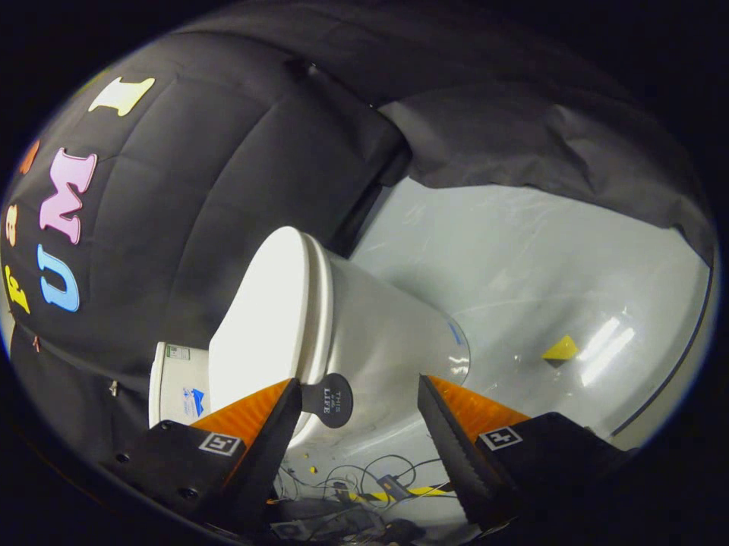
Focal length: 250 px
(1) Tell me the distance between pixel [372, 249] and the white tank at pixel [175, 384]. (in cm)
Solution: 88.9
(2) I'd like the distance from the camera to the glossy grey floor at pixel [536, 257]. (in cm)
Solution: 50.1
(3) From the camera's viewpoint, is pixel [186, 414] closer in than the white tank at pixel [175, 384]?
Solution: yes
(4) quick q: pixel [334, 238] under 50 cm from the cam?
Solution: no
